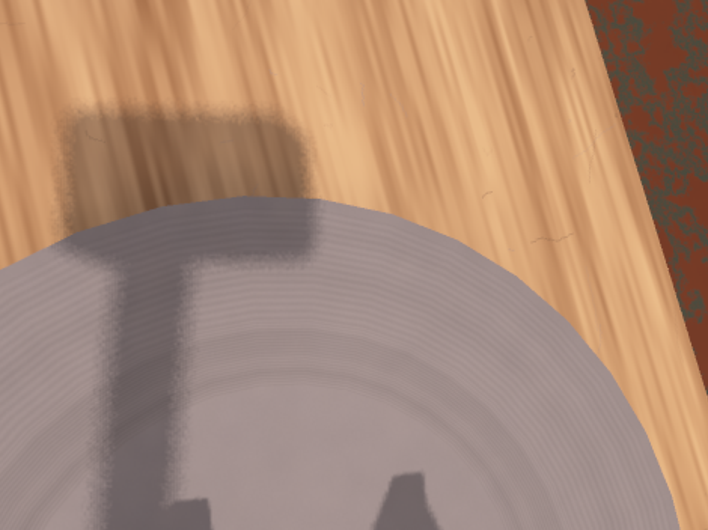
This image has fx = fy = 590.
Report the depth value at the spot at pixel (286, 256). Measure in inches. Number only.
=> 7
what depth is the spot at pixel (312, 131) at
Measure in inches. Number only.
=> 8
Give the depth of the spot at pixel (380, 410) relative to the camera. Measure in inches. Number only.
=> 7
